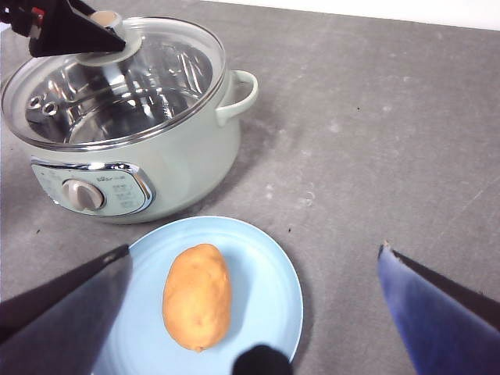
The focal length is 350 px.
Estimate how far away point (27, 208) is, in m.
0.450
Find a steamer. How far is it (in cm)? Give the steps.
Pixel: (180, 156)
Endpoints: (37, 178), (226, 60)
Apparent span = sqrt((226 - 37)^2 + (178 - 60)^2) = 223 px
Real span: about 22.6 cm
Depth = focal length * real span / apparent span = 350 * 22.6 / 223 = 35.5 cm
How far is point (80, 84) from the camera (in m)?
0.435
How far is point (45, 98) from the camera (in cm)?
40.4
